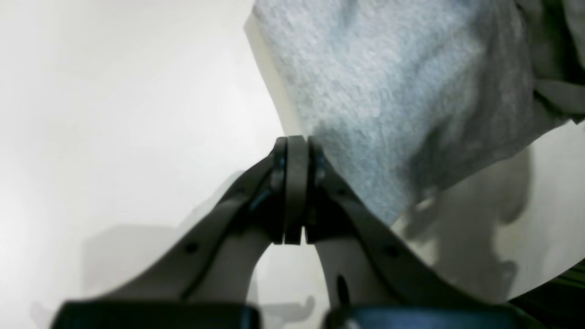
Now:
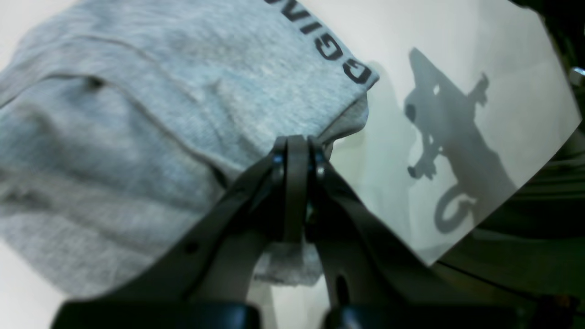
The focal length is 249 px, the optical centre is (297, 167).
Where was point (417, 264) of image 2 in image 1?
on the gripper
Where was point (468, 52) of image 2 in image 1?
out of view
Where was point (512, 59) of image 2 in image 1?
out of view
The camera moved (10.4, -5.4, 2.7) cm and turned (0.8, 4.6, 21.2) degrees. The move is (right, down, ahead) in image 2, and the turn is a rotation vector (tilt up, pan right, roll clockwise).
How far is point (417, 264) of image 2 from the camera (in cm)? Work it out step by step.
Match in image 1: it moves with the camera, so can't triangulate
Estimated depth ≈ 5.9 cm
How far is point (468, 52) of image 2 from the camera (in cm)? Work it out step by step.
Match in image 1: out of view, so can't triangulate
Estimated depth ≈ 37.7 cm
